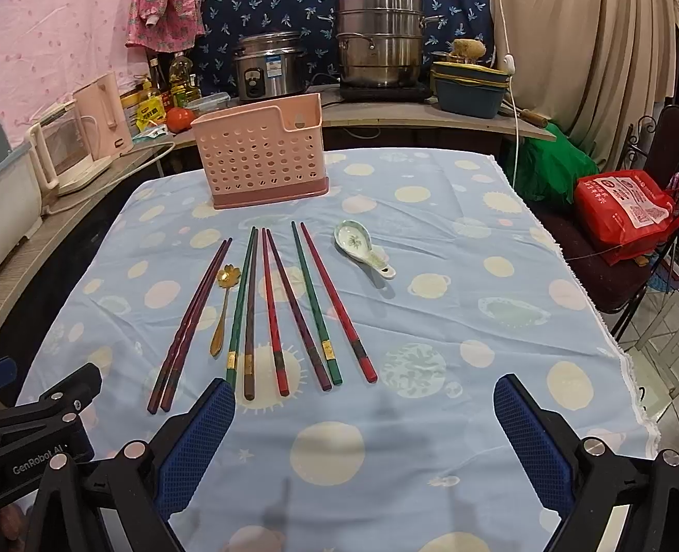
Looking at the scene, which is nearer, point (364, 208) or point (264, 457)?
point (264, 457)

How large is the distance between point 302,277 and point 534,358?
237 mm

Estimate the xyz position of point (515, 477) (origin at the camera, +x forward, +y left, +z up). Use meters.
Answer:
(0.160, -0.117, -0.135)

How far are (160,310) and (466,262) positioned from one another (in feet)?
1.115

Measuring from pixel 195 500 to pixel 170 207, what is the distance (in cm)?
48.3

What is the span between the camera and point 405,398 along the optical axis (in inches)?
8.65

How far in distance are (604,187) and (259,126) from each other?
98.0 centimetres

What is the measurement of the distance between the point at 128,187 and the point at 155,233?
36.2 cm

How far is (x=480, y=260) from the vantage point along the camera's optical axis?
1.078ft

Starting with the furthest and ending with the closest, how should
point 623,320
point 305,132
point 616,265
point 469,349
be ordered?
point 623,320
point 616,265
point 305,132
point 469,349

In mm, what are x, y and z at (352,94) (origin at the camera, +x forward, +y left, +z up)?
(849, -28, 543)

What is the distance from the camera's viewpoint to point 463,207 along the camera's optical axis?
1.355 feet

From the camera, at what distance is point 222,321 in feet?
0.967

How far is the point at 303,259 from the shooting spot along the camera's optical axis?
0.351 m

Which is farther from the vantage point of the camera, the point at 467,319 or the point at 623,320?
the point at 623,320

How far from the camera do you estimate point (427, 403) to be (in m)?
0.214

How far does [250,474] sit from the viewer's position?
0.604 ft

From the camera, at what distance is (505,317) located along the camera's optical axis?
0.872 feet

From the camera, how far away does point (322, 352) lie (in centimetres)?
26.0

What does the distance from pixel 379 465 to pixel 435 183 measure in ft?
1.358

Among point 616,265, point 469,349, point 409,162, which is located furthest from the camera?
point 616,265

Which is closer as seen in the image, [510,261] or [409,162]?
[510,261]

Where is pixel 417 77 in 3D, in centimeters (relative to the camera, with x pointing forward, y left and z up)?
(85.0, -23.2, 63.1)
